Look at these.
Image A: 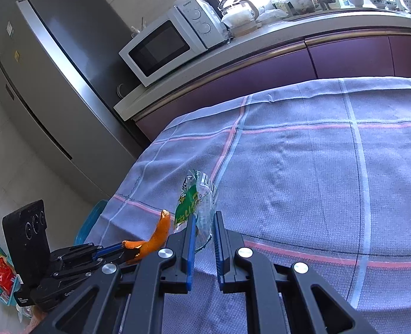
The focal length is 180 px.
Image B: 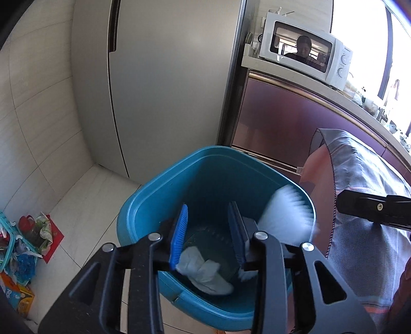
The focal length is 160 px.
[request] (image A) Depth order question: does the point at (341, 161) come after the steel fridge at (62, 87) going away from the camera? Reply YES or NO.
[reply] NO
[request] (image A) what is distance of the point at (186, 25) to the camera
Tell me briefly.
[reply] 21.8 inches from the camera.
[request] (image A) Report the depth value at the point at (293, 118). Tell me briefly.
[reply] Around 8.5 inches.
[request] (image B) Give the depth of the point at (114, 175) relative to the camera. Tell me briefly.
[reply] That's 39.7 inches.
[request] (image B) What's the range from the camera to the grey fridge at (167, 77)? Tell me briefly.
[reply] 17.6 inches or so.
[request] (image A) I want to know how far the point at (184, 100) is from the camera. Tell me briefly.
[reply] That's 24.1 inches.
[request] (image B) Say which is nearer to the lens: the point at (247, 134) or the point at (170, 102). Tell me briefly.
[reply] It looks like the point at (170, 102) is nearer.
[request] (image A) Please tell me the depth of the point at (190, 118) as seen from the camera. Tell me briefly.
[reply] It's about 15.3 inches away.
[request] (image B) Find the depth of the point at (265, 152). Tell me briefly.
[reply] The point at (265, 152) sits about 24.1 inches away.
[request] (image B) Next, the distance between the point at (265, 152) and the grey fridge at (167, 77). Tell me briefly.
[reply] They're about 18.3 inches apart.
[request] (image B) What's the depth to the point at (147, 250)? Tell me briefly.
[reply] Approximately 2.5 inches.
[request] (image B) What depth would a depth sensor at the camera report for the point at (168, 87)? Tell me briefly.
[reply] Roughly 18.5 inches from the viewpoint.
